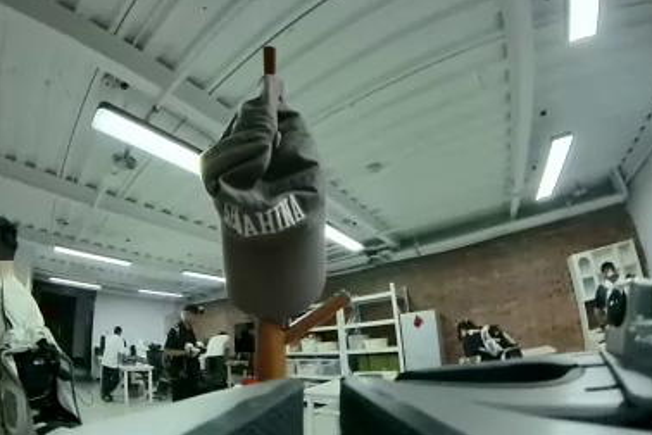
> how long the cap located at 261,173 is? In centimeters, please. Format: JSON
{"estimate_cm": 21.1}
> Is the cap located at 261,173's width under 8 centimetres? Format: JSON
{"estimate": false}
